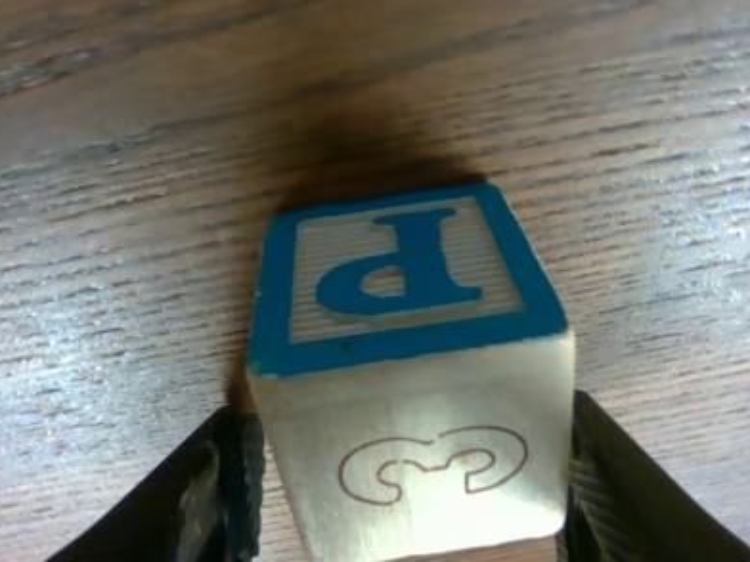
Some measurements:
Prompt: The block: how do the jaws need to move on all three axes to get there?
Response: right 0.4 centimetres, up 3.5 centimetres, back 2.2 centimetres

